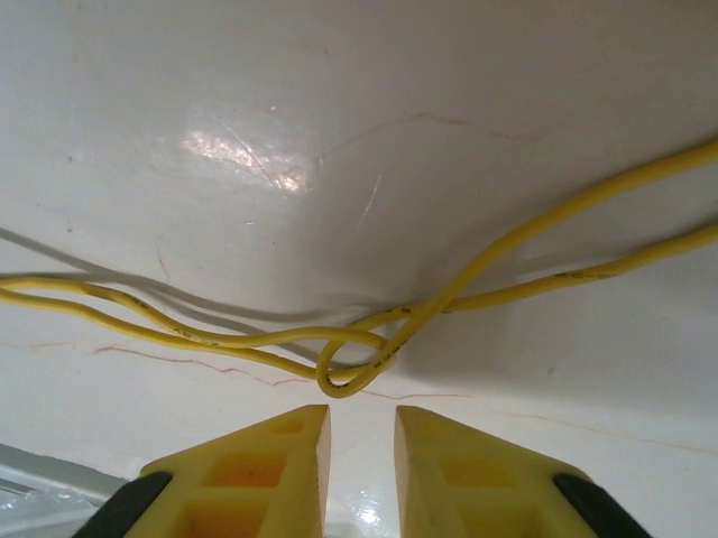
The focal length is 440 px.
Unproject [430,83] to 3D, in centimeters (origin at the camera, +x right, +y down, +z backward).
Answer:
(1.1, -2.9, -6.8)

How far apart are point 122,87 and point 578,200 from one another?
0.264 feet

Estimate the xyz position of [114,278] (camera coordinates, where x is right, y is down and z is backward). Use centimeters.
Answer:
(-5.6, 0.2, -10.1)

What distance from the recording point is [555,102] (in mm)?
67

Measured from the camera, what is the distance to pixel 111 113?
79 mm

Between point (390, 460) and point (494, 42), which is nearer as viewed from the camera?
point (494, 42)

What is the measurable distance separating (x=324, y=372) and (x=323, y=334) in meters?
0.010

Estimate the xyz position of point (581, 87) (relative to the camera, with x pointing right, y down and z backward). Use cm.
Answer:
(3.4, -2.7, -6.5)

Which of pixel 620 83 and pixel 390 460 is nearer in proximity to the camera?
pixel 620 83

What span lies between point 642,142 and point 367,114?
0.142ft

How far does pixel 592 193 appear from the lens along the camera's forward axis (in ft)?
0.237

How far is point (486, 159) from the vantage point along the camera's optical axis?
7.3 cm

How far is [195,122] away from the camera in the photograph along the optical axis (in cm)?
7.8

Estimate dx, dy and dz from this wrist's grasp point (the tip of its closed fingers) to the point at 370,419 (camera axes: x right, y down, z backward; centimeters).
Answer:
(0.2, 0.5, -2.0)

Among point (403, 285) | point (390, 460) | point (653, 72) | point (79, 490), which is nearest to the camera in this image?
point (653, 72)

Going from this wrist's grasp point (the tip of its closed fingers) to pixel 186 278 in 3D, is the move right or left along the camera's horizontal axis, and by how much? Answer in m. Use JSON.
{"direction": "left", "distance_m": 0.039}

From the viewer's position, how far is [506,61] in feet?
0.213

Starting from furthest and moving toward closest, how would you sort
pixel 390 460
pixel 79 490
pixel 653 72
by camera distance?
pixel 79 490, pixel 390 460, pixel 653 72

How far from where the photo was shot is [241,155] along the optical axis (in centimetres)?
8.0

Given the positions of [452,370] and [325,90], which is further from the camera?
[452,370]

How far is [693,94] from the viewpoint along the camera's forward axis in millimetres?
64

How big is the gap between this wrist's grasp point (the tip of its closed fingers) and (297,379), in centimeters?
2.3

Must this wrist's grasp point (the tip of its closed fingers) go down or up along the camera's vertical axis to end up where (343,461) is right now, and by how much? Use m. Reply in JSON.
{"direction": "down", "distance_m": 0.021}

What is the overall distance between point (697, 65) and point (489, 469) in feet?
0.221

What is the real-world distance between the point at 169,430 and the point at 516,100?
0.127 meters

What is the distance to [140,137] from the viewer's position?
0.081 meters

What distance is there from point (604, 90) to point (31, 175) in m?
0.106
